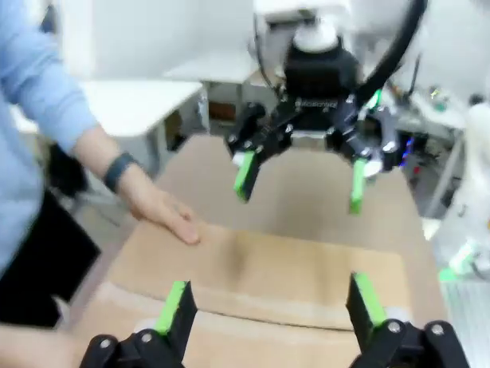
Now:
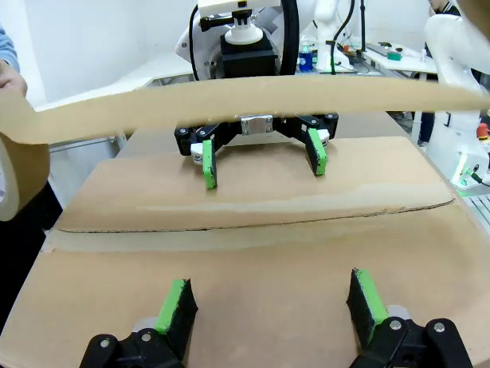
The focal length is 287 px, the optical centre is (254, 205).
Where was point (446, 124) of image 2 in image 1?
[460, 215]
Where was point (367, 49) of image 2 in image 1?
[415, 92]
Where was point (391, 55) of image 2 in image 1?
[436, 105]
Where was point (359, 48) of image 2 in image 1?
[407, 90]
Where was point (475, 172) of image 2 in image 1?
[474, 260]
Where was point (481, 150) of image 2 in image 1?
[488, 239]
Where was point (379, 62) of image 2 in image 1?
[422, 111]
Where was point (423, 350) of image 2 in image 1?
on the gripper
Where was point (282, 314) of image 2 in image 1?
out of view
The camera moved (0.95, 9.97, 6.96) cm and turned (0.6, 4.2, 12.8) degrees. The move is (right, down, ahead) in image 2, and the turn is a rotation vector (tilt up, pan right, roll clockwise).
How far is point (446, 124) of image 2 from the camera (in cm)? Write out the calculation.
Match in image 1: (460, 215)
Lens distortion: too large to triangulate
Depth ≈ 52.5 cm
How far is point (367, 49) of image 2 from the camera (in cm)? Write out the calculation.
Match in image 1: (415, 92)
Lens distortion: too large to triangulate
Depth ≈ 167.5 cm
